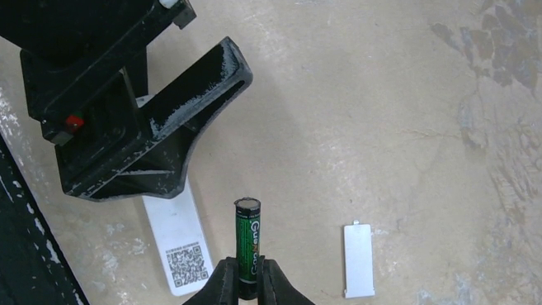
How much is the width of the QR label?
2.5 cm.
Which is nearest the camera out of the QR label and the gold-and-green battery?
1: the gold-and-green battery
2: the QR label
1
